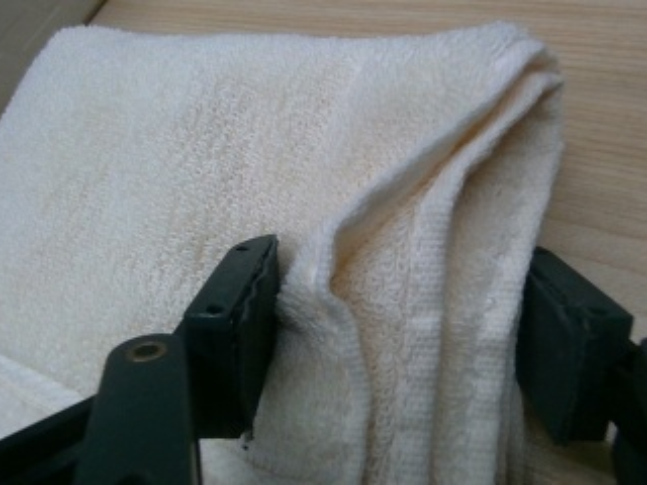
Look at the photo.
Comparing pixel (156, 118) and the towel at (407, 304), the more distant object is pixel (156, 118).
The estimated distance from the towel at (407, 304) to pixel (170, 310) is 54 mm.
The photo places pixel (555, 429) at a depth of 68 mm.
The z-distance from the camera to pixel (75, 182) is 119 mm.
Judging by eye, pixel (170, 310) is 100 mm from the camera.
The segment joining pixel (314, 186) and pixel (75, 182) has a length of 69 mm.
